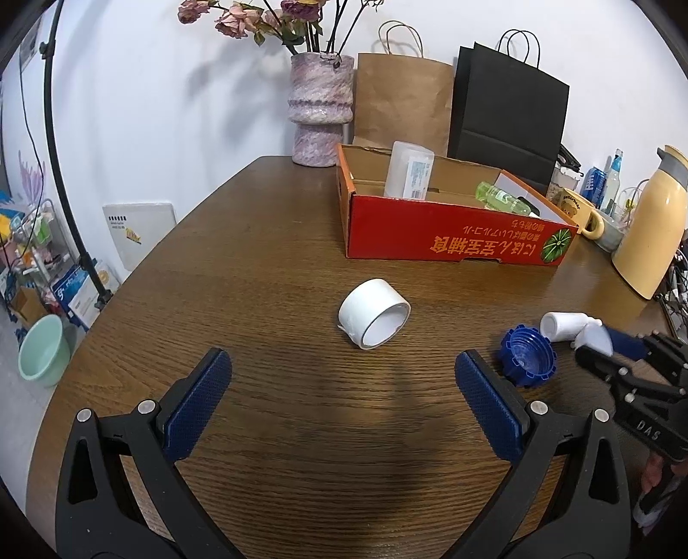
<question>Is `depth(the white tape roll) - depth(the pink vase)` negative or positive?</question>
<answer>negative</answer>
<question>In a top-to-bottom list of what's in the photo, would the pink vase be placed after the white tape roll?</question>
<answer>no</answer>
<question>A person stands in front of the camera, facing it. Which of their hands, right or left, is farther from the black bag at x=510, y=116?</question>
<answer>right</answer>
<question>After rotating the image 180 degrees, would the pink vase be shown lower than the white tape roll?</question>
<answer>yes</answer>
